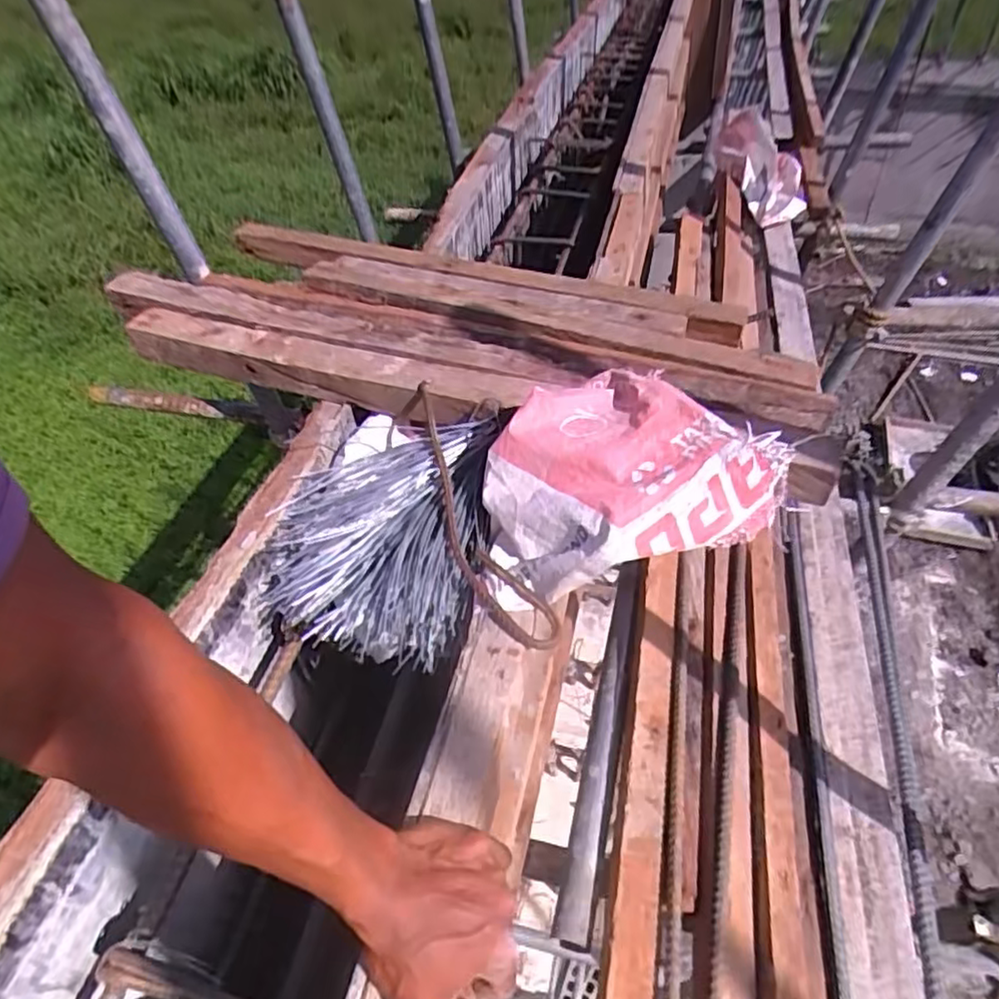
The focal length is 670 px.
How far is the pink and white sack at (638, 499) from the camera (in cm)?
62.0
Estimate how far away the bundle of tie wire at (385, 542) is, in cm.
69.6
